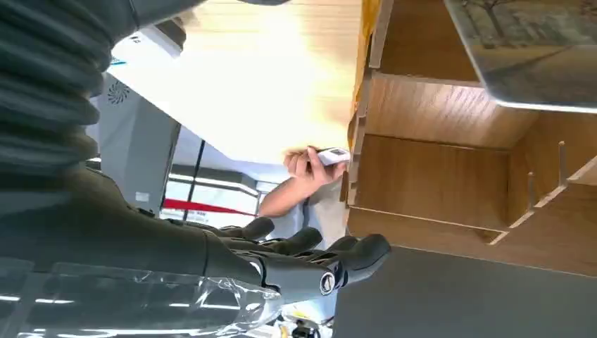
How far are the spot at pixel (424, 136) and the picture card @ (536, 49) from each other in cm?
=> 13.7
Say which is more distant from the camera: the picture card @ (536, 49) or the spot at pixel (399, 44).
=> spot at pixel (399, 44)
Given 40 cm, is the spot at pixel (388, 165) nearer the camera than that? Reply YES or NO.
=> YES
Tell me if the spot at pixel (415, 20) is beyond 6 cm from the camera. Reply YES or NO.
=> YES
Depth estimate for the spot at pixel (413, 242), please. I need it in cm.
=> 20.5
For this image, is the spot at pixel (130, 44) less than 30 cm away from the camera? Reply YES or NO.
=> YES
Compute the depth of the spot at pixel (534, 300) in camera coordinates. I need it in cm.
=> 28.7
